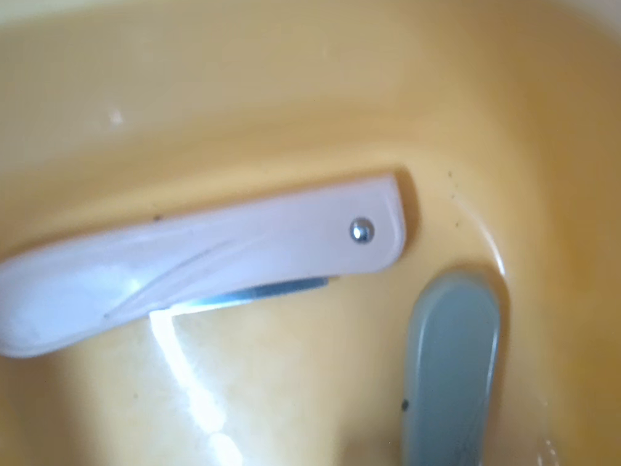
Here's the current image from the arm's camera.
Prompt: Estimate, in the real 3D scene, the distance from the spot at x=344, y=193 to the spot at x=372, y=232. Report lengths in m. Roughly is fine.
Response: roughly 0.01 m

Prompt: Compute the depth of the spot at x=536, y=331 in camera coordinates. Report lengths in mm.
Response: roughly 101 mm

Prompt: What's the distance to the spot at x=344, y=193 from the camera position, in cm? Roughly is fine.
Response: roughly 10 cm

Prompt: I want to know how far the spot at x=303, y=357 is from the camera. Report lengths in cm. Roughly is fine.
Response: roughly 11 cm

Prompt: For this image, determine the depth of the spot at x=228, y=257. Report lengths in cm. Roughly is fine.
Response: roughly 11 cm

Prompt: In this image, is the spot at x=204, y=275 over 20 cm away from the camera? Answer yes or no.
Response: no

